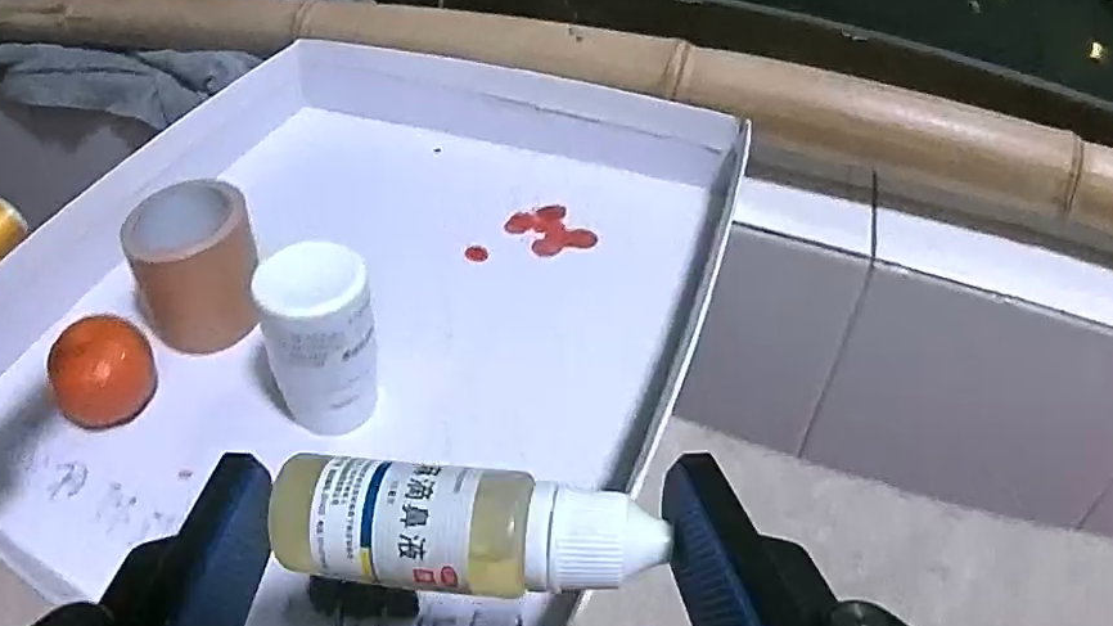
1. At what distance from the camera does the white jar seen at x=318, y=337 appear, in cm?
23.1 centimeters
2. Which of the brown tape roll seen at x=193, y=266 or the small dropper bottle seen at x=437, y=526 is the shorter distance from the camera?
The small dropper bottle
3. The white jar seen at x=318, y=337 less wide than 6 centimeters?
Yes
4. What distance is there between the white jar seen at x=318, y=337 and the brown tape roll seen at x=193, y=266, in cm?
6.8 centimeters
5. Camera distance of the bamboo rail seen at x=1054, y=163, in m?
0.298 meters
